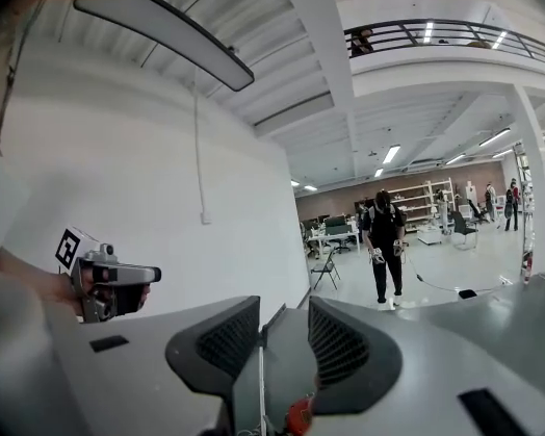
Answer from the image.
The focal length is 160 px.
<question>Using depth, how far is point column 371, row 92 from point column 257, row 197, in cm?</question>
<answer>~176.5 centimetres.</answer>
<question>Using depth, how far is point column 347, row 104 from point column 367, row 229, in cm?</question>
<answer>~155.9 centimetres.</answer>
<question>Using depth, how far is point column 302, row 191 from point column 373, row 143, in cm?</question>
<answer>~266.8 centimetres.</answer>
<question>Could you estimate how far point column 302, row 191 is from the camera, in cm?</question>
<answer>~512.8 centimetres.</answer>
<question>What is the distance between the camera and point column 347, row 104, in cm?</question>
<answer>~142.2 centimetres.</answer>
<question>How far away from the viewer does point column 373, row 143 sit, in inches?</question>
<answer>~116.3 inches.</answer>
